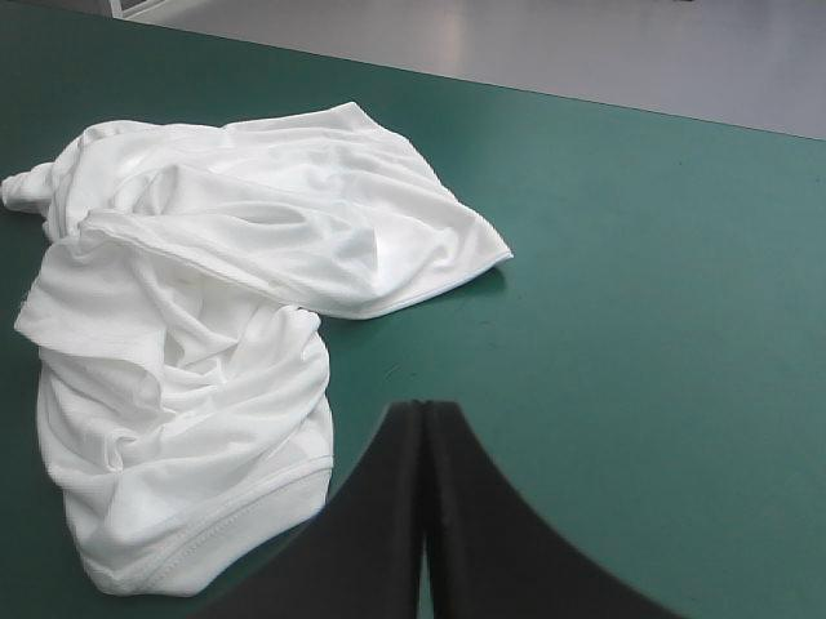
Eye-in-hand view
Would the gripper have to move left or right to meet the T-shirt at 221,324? left
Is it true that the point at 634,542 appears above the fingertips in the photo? no
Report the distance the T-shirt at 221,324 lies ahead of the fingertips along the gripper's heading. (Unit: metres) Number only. 0.231
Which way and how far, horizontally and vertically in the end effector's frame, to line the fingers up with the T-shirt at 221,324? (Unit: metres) 0.111 left, 0.081 down
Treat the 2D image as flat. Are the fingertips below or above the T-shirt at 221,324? below
